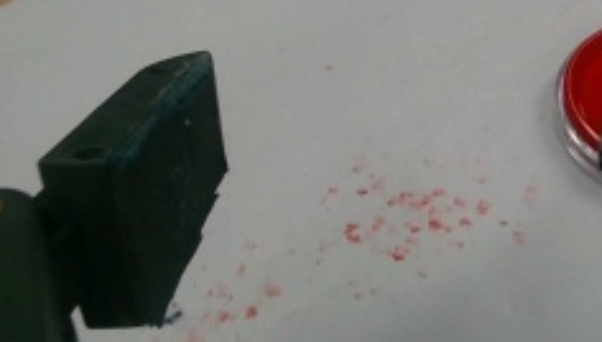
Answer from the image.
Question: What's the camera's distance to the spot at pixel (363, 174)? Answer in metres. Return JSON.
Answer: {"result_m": 0.21}

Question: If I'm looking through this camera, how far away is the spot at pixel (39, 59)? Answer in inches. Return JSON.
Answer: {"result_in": 13}

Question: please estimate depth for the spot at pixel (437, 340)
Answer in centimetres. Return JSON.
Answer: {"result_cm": 17}

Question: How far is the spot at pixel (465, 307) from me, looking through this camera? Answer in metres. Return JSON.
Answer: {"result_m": 0.17}

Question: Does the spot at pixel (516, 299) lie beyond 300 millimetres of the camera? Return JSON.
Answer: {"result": false}

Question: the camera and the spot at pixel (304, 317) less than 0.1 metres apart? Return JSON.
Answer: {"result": false}

